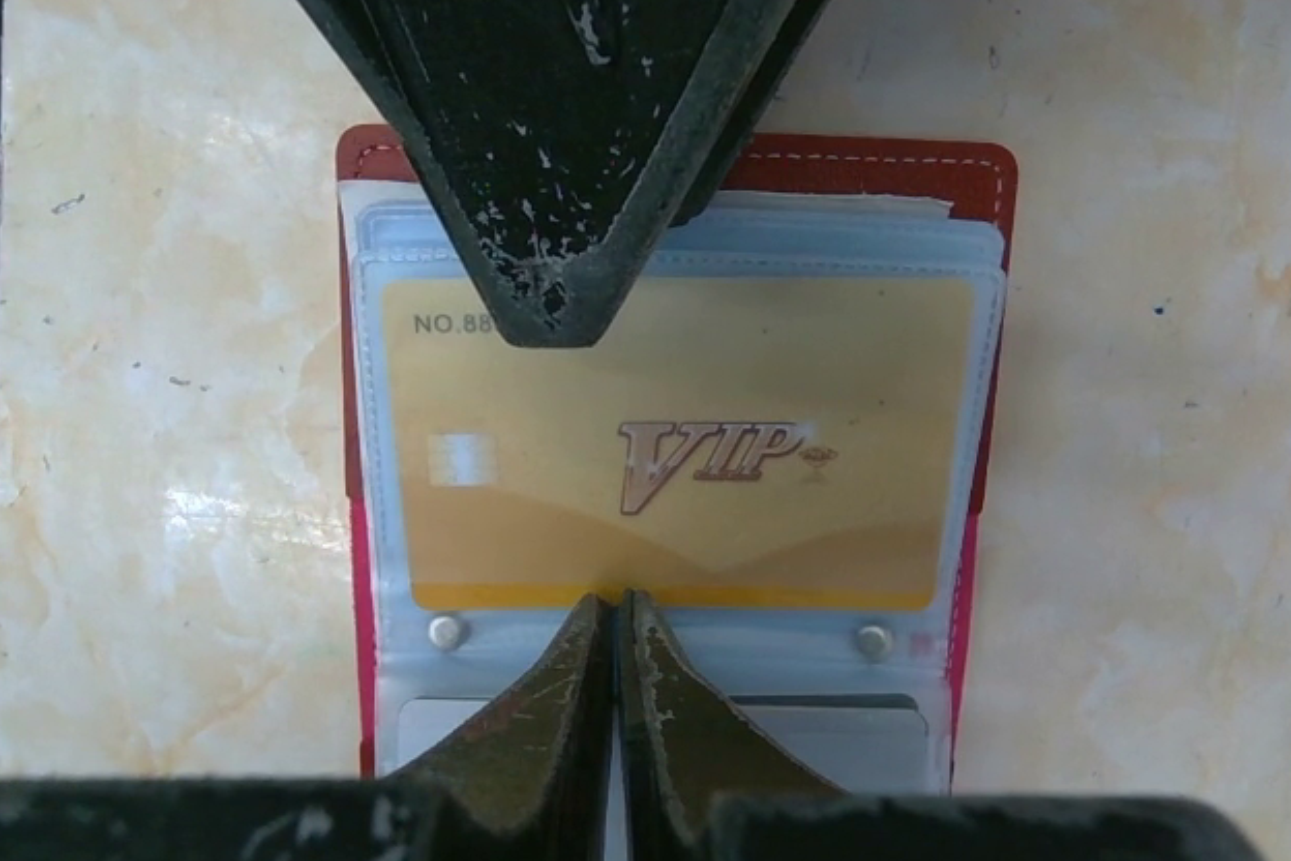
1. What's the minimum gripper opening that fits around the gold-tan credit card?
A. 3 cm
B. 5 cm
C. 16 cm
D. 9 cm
B
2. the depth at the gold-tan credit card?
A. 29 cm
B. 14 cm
B
